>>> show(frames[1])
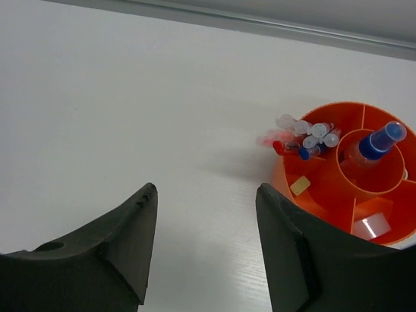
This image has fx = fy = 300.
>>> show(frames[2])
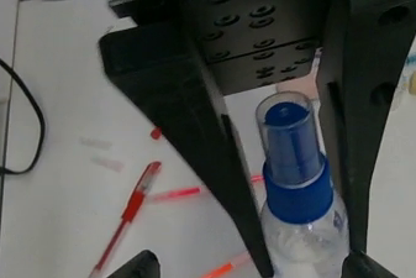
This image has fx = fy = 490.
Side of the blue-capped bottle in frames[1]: right.
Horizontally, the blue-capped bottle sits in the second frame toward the right.
